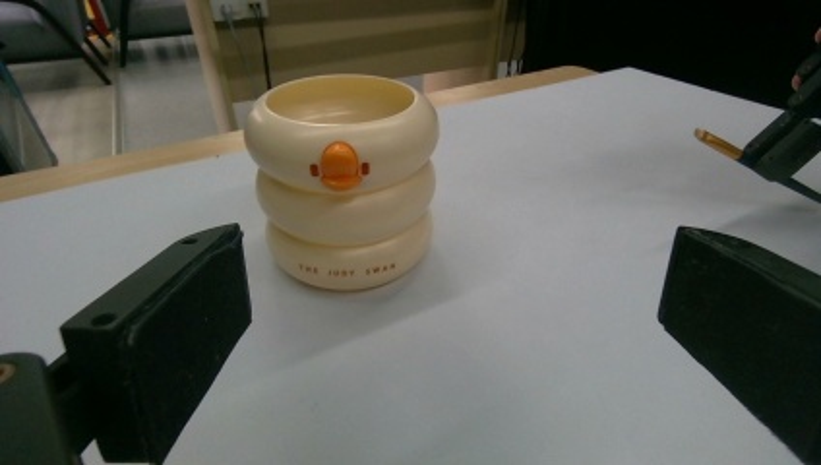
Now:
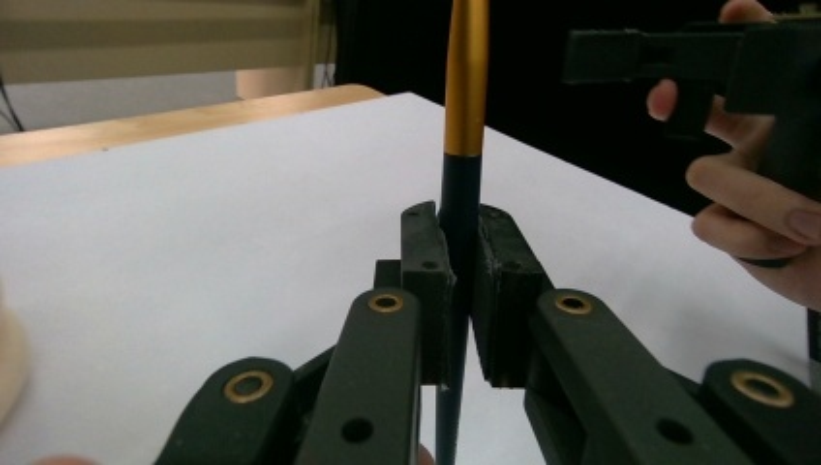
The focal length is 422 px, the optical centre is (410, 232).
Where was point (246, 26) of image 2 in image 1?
[442, 31]
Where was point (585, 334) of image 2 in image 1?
on the gripper
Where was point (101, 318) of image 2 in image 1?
[447, 209]
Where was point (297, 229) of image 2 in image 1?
[560, 167]
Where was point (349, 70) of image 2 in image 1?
[537, 60]
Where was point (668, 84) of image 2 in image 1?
moved
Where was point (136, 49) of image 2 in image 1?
[356, 60]
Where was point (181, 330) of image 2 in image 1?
[500, 220]
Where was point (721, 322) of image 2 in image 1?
out of view
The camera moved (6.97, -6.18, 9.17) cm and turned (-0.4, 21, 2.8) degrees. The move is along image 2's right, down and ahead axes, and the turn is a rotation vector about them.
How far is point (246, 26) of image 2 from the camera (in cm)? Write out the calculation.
Same point in image 1: (442, 31)
Lens distortion: small
Without the rotation = (442, 31) rotated by (0.4, -21, -2.8) degrees = (273, 21)
Parallax in x = 273 − 246 = 27 px
Pixels from centre = 273 − 410 = -137 px
Depth = (focal length × move right − pixels from centre × move ahead) / parallax = (422 × 6.97 − (-137) × 9.17) / 27 = (2941.34 − (-1256.29)) / 27 = 4197.63 / 27 = 155.5 cm
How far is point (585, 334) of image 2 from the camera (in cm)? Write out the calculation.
Same point in image 1: it moves with the camera, so can't triangulate
Depth by eye ≈ 6.4 cm
